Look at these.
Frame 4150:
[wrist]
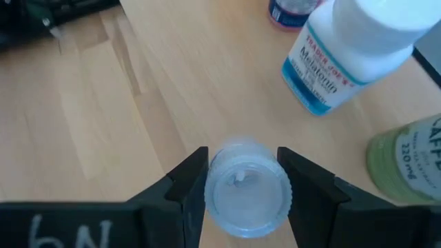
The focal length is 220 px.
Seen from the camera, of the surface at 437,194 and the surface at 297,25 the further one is the surface at 297,25.
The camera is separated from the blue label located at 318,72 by 126 mm.
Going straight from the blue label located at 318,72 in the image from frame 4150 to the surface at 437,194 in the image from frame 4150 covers 83 mm.
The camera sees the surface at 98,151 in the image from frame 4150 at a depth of 292 mm.
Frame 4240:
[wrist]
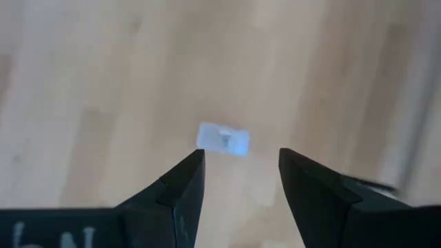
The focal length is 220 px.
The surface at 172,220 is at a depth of 60 mm.
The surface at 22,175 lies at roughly 287 mm from the camera.
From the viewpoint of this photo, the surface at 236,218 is 307 mm away.
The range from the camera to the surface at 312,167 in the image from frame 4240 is 82 mm.
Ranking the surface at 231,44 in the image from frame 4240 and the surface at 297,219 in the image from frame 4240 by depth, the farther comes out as the surface at 231,44 in the image from frame 4240.
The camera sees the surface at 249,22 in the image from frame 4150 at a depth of 181 mm.
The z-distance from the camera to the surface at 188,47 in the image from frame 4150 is 174 mm.
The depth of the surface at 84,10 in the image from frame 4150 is 347 mm.
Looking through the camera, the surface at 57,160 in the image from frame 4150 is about 287 mm away.
